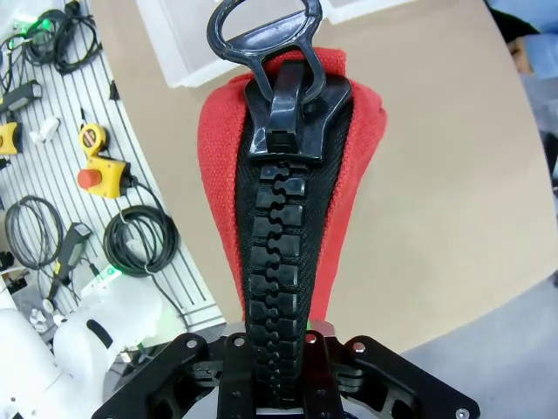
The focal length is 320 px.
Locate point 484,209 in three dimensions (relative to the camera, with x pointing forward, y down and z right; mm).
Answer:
(414, -10, 311)

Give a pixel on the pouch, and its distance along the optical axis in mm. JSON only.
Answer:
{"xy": [353, 148], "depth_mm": 87}

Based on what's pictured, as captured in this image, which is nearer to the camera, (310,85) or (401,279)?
(310,85)

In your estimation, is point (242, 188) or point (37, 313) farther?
point (37, 313)

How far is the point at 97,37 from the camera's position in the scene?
21.35 inches

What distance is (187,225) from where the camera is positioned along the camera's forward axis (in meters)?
0.467

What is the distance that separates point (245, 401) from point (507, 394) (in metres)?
2.282

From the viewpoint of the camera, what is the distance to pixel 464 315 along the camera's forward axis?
1.480 ft

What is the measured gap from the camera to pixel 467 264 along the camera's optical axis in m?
0.434

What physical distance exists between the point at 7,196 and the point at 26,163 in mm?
135

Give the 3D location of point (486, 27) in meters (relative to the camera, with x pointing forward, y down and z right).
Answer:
(0.352, -0.290, 0.319)

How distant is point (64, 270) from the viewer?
0.632 m

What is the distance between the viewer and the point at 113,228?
599 mm

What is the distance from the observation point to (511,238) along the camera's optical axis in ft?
1.369

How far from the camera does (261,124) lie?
0.272 feet

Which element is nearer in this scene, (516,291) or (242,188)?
(242,188)

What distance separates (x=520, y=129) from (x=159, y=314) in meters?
0.769

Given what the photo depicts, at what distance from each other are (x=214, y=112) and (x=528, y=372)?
2.273 meters
